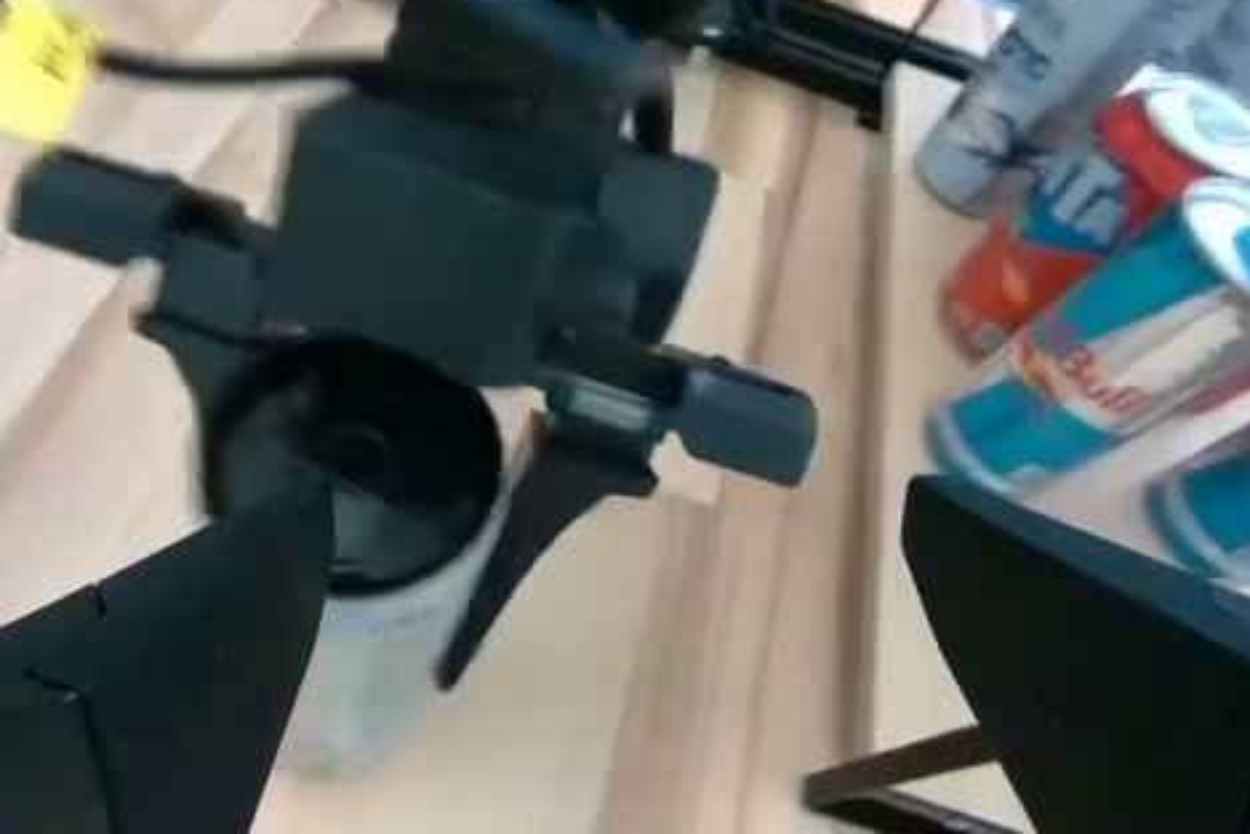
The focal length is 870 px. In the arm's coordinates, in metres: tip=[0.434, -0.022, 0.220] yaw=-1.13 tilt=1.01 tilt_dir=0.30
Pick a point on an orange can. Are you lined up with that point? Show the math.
Orange can: at (1179, 137)
Spot straight below the gripper: (424, 802)
Error right in the image ≈ 0.222 m
Error up in the image ≈ 0.187 m
Image right, in the arm's axes = (cos(yaw), sin(yaw)) = (cos(-1.13), sin(-1.13)) = (0.427, -0.904)
Image up, in the arm's axes = (-sin(yaw), cos(yaw)) = (0.904, 0.427)
Move = error right * image right + error up * image up = 0.222 * (0.427, -0.904) + 0.187 * (0.904, 0.427) = (0.264, -0.121) m
New position = tip + move = (0.434, -0.022) + (0.264, -0.121) = (0.698, -0.143) m
Distance to move = sqrt(0.264^2 + (-0.121)^2) = 0.290 m
Lined up (within 0.02 m)? 0.290 >= 0.02, so no
